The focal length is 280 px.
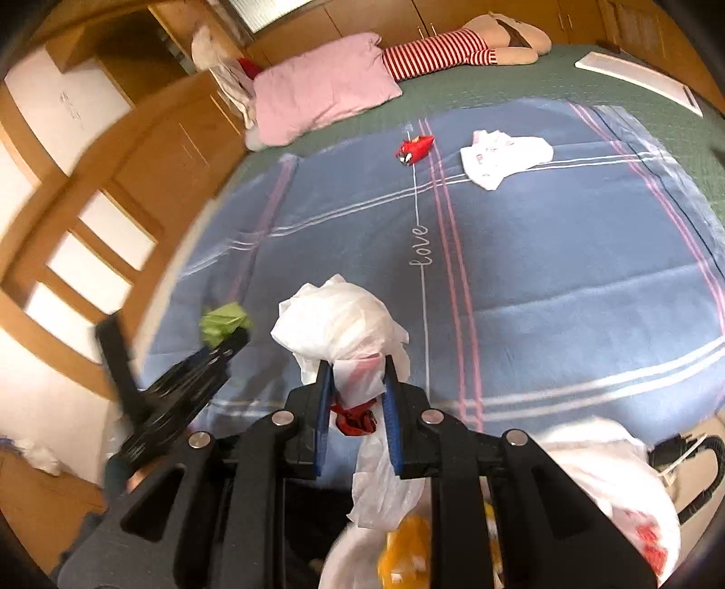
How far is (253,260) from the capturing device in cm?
47.7

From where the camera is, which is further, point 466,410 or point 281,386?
point 281,386

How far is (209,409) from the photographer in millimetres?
324

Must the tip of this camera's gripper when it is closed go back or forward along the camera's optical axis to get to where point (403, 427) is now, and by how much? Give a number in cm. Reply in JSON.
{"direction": "back", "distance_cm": 5.3}

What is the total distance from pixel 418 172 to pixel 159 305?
68.0cm

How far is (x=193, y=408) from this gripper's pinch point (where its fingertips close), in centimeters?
14.2

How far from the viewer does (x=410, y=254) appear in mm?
329

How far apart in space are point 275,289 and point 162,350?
31.5 centimetres

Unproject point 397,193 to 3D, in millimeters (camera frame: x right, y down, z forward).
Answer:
(59, -156, 408)

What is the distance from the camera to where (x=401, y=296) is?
0.301m

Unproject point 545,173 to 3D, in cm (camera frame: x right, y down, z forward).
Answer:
(26.3, -17.1, 30.2)

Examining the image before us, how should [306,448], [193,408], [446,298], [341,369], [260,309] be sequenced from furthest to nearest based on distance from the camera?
[260,309], [446,298], [193,408], [341,369], [306,448]

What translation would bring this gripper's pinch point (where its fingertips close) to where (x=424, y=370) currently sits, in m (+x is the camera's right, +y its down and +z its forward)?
(0.058, 0.033, 0.114)

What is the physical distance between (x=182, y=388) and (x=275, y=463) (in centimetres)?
16.2

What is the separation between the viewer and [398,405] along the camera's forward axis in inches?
3.38

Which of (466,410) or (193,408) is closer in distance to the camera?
(193,408)

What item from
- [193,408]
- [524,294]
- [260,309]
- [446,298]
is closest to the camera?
[193,408]

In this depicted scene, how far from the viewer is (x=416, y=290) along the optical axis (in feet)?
0.973

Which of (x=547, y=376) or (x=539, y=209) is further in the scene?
(x=539, y=209)

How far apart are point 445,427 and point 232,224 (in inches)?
26.24

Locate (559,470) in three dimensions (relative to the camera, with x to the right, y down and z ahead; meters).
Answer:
(0.051, 0.045, 0.046)

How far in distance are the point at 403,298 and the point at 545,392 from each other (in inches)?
6.89

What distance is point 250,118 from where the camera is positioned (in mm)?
963

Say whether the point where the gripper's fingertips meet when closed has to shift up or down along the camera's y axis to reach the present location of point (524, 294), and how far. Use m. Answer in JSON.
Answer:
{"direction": "up", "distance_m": 0.036}

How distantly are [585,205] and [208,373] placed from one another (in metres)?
0.437

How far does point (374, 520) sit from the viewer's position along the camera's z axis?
117 millimetres

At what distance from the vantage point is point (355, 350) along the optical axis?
4.53 inches
